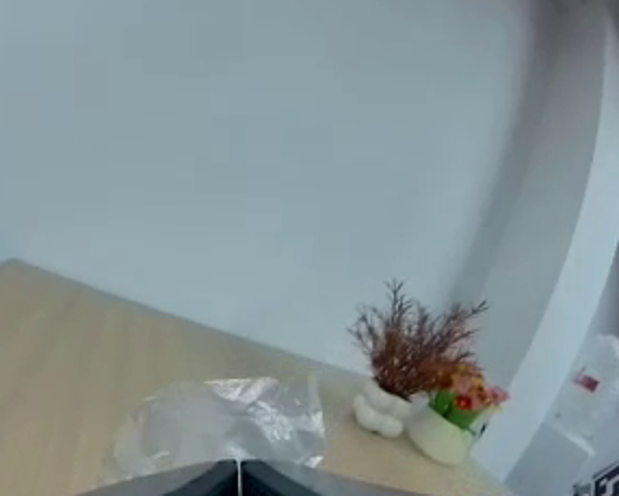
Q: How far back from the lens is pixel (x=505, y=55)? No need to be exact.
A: Looks like 44 in.
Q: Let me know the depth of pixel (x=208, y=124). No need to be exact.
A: 27 in from the camera.
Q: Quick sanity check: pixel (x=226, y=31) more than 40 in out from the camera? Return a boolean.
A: false
